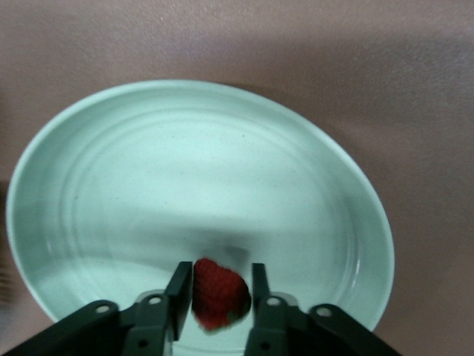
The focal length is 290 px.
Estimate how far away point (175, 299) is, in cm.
12.4
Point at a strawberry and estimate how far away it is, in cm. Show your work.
Position in the image: (221, 297)
Edges: (220, 327), (222, 267)
Apparent size = sqrt((222 - 220)^2 + (327 - 267)^2) = 60 px
Real size: about 2.8 cm
Distance = focal length * real size / apparent size = 290 * 2.8 / 60 = 13.5 cm
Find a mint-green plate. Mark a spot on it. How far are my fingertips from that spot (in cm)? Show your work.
Where the fingertips would meet: at (221, 289), depth: about 16.4 cm
Mint-green plate: at (152, 176), depth: about 15.1 cm
Forward = object depth - fingertip depth = 15.1 - 16.4 = -1.3 cm
Right of the fingertips: about -3.6 cm
Down from the fingertips: about -6.5 cm
Straight-line distance = sqrt(forward^2 + right^2 + down^2) = sqrt((-1.3)^2 + (-3.6)^2 + (-6.5)^2) = 7.5 cm
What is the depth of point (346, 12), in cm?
11.6
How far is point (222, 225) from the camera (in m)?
0.159
